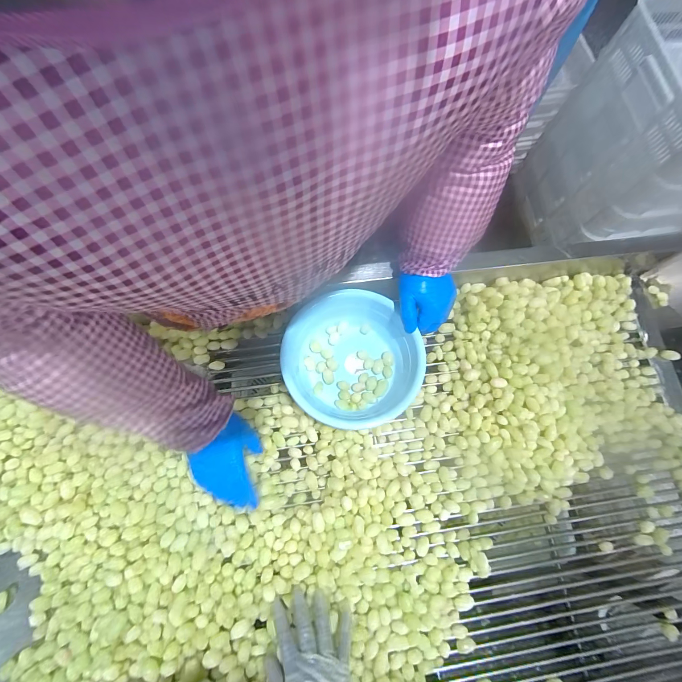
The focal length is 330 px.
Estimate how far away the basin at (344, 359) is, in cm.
54.3
